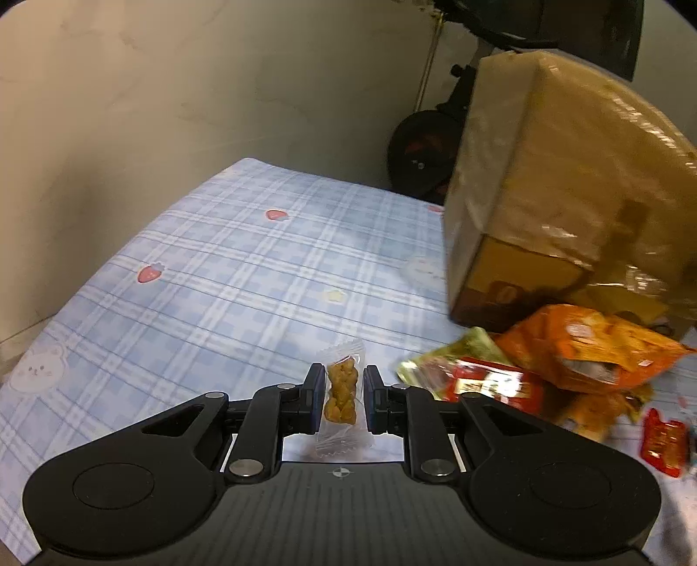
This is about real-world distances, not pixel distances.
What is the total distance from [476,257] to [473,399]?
0.513 ft

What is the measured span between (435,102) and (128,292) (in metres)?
1.505

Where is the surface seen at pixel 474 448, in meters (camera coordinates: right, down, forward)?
(0.034, 0.040, 0.073)

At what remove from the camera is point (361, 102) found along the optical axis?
114.2 centimetres

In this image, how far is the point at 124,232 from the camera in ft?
2.690

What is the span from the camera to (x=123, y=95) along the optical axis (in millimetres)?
587

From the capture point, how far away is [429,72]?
1.232 metres

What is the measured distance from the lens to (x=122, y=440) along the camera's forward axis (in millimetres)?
59

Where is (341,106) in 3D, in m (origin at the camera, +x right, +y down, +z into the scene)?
(-0.007, -0.715, 1.099)

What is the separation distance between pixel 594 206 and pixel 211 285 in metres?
0.305

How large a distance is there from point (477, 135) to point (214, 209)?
0.302 m

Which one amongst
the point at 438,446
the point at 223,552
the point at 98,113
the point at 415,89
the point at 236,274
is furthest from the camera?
the point at 415,89

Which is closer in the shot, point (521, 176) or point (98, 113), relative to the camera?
point (521, 176)

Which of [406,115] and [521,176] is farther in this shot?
[406,115]

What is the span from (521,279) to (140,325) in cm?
29.7

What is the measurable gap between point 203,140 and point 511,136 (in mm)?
928

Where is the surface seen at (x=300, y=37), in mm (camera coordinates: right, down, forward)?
(-138, -836, 815)

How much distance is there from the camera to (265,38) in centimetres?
74.8

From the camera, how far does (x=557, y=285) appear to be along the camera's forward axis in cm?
21.6

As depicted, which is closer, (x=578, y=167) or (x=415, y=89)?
(x=578, y=167)

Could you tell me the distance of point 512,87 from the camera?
0.169 m

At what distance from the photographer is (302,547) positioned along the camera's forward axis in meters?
0.039

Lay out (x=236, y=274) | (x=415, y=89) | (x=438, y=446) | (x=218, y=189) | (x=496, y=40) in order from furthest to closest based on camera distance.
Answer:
(x=415, y=89) > (x=496, y=40) > (x=218, y=189) > (x=236, y=274) > (x=438, y=446)
